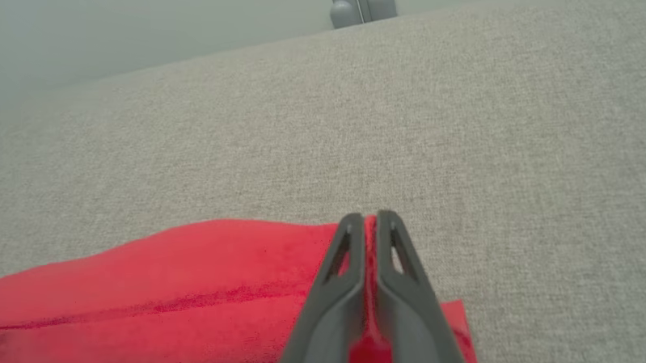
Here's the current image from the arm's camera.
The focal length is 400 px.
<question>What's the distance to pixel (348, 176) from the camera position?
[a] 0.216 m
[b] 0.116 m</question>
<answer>a</answer>
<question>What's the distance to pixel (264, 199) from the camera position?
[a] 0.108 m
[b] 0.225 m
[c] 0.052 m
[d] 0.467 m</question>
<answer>b</answer>
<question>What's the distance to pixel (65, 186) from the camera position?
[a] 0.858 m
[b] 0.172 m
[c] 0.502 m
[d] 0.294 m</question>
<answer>d</answer>
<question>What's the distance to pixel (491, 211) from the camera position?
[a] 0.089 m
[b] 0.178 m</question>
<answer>b</answer>
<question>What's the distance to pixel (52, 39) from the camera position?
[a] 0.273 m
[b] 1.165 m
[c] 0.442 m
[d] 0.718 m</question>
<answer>d</answer>
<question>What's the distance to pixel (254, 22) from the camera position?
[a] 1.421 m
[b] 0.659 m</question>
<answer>b</answer>
